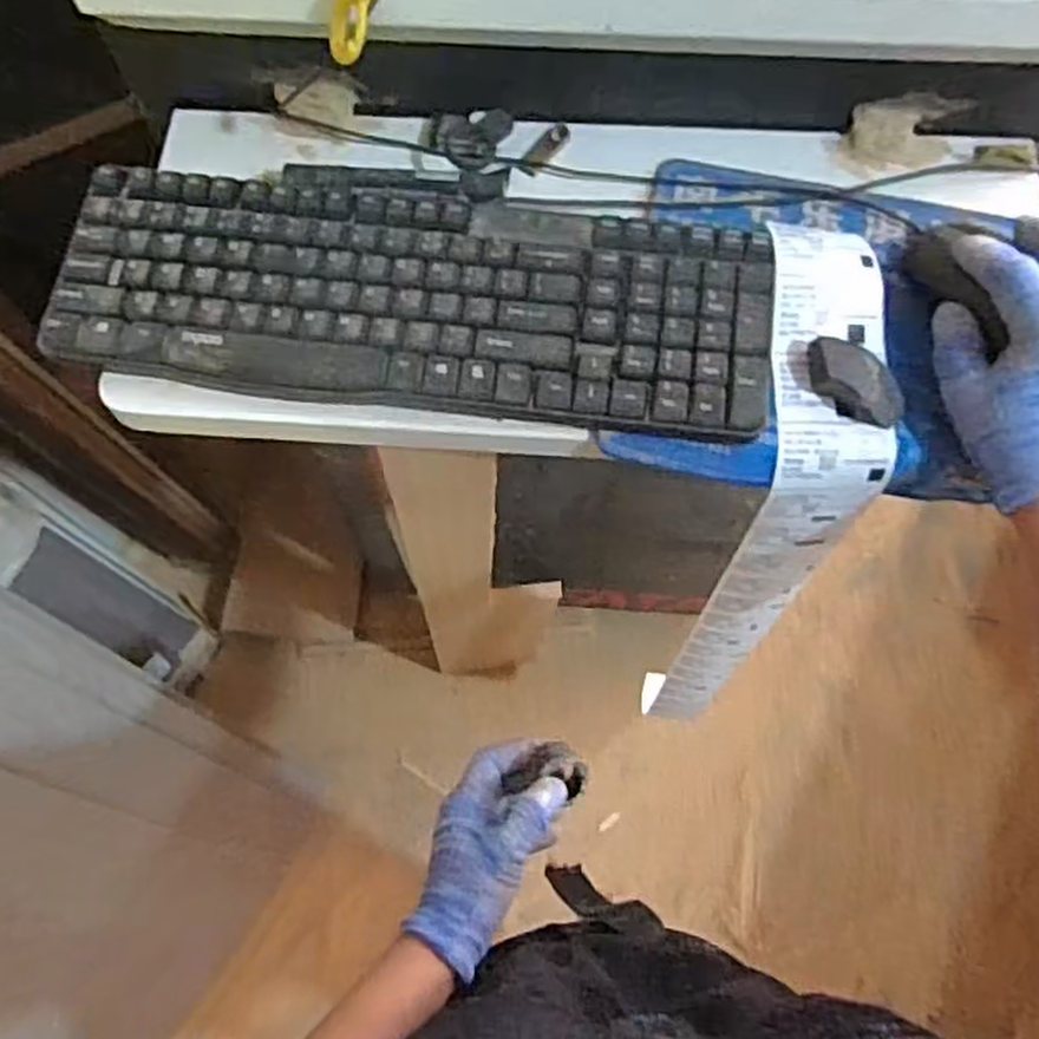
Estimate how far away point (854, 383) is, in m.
0.483
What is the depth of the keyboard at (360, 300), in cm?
50.2
